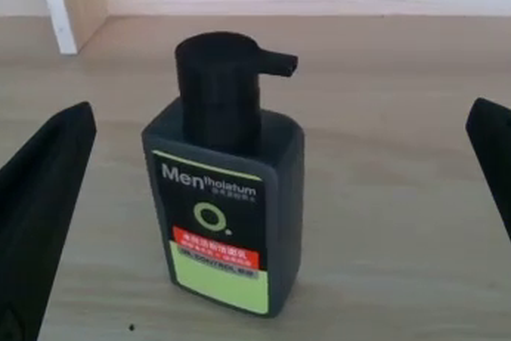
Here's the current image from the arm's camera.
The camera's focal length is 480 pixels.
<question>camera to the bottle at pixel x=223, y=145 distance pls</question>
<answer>roughly 19.5 centimeters</answer>
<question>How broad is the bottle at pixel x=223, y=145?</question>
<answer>roughly 6.7 centimeters</answer>
